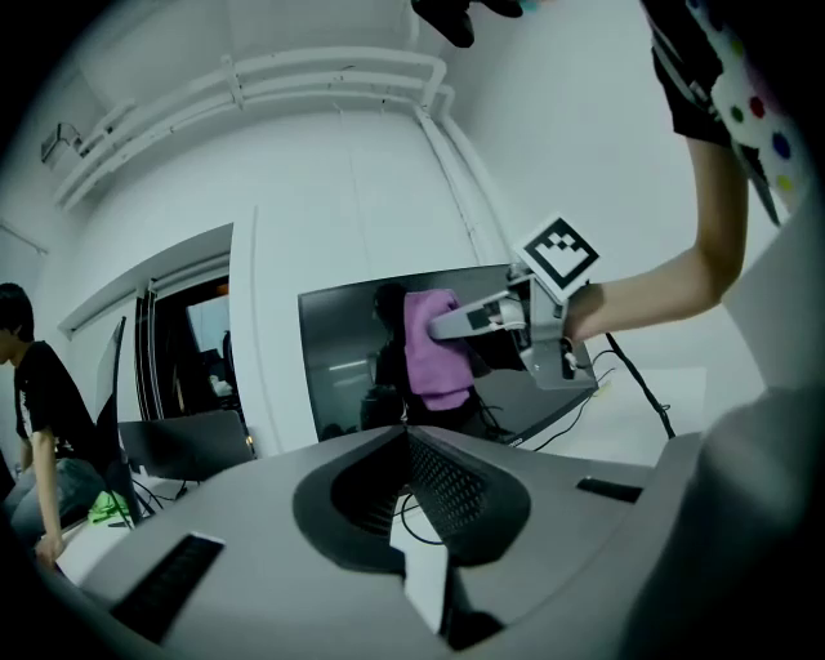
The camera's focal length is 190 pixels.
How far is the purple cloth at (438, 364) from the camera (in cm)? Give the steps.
Actual size ~ 15.1 cm
Edge pixels: (429, 292), (444, 409)
Size in the image = sqrt((444 - 429)**2 + (409 - 292)**2) = 118 px
Distance from the camera = focal length * actual size / size in the image = 190 * 15.1 / 118 = 24.3 cm
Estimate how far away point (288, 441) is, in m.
0.573
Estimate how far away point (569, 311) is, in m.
0.166
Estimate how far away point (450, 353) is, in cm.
22.8
